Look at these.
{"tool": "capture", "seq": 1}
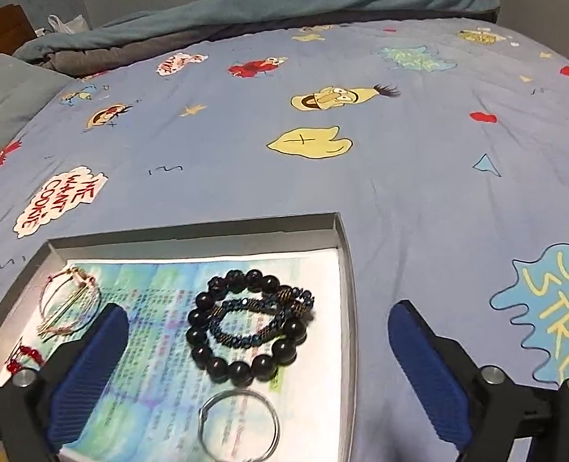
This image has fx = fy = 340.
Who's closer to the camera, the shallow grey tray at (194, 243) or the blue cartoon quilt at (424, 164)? The shallow grey tray sits closer.
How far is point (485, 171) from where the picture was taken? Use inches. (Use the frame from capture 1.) Looks like 11.3 inches.
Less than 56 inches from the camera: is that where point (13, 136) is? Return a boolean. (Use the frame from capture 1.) true
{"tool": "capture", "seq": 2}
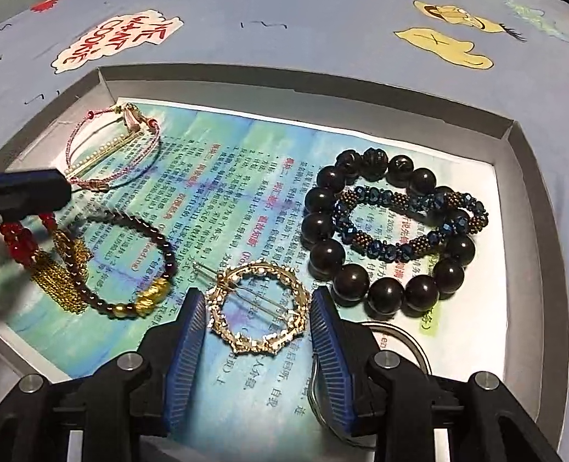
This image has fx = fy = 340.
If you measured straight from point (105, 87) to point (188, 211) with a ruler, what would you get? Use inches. Approximately 5.9 inches.
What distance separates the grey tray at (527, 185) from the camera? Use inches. Roughly 5.3 inches from the viewpoint.
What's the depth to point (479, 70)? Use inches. 9.6 inches.
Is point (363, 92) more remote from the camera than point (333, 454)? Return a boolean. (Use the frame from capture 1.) true
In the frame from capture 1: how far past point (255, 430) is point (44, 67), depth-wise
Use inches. 32.1 inches behind.
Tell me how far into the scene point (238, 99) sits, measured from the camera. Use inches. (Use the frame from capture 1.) Estimated at 21.1 inches.
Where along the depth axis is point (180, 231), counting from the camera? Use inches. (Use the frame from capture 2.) 6.2 inches, roughly.
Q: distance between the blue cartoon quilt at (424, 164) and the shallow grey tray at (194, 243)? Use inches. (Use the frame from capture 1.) The distance is about 9.1 inches.
